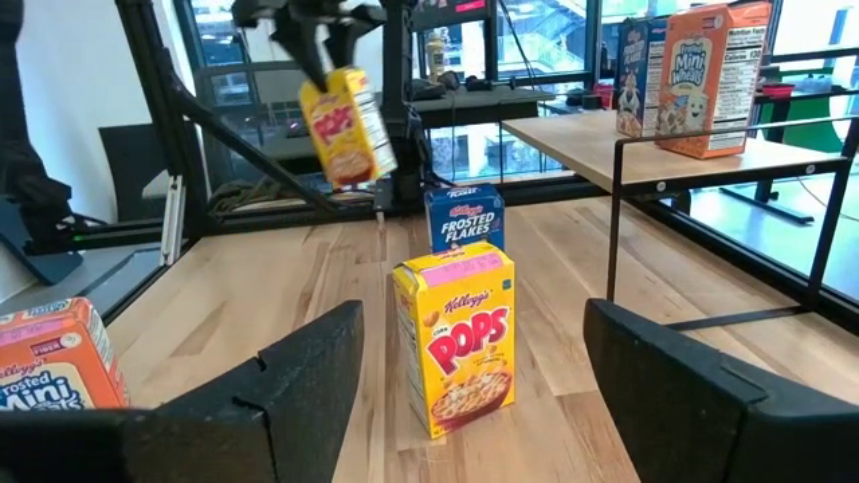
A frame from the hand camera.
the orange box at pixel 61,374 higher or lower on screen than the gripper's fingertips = lower
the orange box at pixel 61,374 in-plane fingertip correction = left: 0.237 m and down: 0.110 m
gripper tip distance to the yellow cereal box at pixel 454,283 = 0.162 m
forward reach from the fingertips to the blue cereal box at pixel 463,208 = 0.312 m
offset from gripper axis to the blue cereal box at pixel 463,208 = right: 0.014 m and down: 0.062 m
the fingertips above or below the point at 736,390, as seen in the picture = above
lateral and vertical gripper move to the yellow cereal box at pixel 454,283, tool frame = left: 0.001 m and down: 0.064 m
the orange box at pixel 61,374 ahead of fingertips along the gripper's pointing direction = 0.118 m
